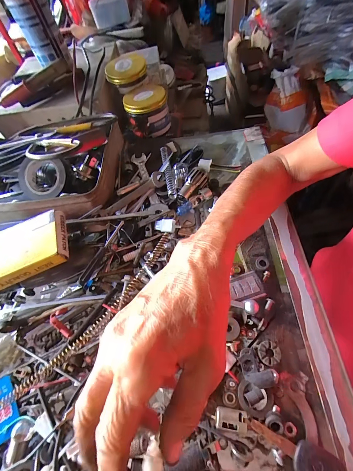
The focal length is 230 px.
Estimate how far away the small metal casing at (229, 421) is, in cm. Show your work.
Edge pixels: (211, 416), (248, 426)
Real size ~ 3.3 cm
Size in the image = sqrt((248 - 211)**2 + (426 - 416)**2) = 38 px
Distance from the camera = focal length * real size / size in the image = 230 * 3.3 / 38 = 20.0 cm
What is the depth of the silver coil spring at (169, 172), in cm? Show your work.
Edge pixels: (163, 146), (171, 198)
Real size ~ 8.3 cm
Size in the image = sqrt((171 - 163)**2 + (198 - 146)**2) = 53 px
Distance from the camera = focal length * real size / size in the image = 230 * 8.3 / 53 = 36.0 cm
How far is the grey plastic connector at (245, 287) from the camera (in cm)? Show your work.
Edge pixels: (230, 293), (262, 282)
Real size ~ 3.9 cm
Size in the image = sqrt((262 - 230)**2 + (293 - 282)**2) = 34 px
Distance from the camera = focal length * real size / size in the image = 230 * 3.9 / 34 = 26.4 cm
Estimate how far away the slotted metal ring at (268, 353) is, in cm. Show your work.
Edge pixels: (268, 339), (268, 367)
Real size ~ 2.7 cm
Size in the image = 367 - 339 = 28 px
Distance from the camera = focal length * real size / size in the image = 230 * 2.7 / 28 = 22.2 cm
